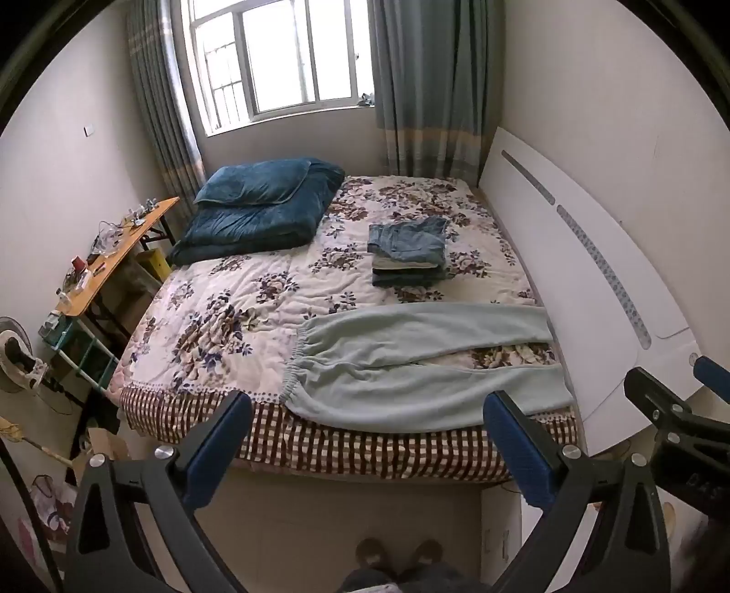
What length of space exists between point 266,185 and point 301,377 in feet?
3.344

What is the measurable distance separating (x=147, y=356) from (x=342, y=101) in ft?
6.408

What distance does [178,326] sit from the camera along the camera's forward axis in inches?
37.72

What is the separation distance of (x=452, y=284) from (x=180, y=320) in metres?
1.125

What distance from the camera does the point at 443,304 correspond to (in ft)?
3.194

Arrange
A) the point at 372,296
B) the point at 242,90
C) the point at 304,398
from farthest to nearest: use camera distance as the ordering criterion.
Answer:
the point at 242,90 → the point at 372,296 → the point at 304,398

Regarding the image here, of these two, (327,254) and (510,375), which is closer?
(510,375)

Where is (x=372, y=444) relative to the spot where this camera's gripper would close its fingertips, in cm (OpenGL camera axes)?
(1.1, -31.2, -52.6)

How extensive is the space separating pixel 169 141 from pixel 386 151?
5.507ft

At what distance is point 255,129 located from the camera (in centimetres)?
162.3

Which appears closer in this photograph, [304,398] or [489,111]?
[304,398]

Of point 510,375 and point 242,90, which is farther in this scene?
point 242,90

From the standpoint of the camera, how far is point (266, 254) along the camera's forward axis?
48.58 inches

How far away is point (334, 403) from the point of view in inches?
29.09

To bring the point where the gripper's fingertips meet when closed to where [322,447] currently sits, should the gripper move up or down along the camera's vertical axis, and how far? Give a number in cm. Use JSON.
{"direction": "down", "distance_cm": 32.3}

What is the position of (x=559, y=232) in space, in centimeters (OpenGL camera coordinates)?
(76.4, 30.3, -90.4)

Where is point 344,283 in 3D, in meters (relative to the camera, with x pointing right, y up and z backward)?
(-0.091, 0.097, -1.064)

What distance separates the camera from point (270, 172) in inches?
51.93

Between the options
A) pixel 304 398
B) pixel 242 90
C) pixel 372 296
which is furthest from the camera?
pixel 242 90

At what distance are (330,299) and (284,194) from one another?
0.657m

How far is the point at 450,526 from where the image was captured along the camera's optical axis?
91.8 cm

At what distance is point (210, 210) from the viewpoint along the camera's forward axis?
4.242ft

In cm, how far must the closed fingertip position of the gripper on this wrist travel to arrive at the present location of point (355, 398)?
65.4

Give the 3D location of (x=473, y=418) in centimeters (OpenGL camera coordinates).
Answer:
(28.2, -29.8, -67.6)

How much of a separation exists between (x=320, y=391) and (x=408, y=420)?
259 mm

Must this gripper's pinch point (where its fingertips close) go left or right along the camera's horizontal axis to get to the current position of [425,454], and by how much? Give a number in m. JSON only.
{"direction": "right", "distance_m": 0.146}

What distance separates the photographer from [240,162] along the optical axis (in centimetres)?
181.2
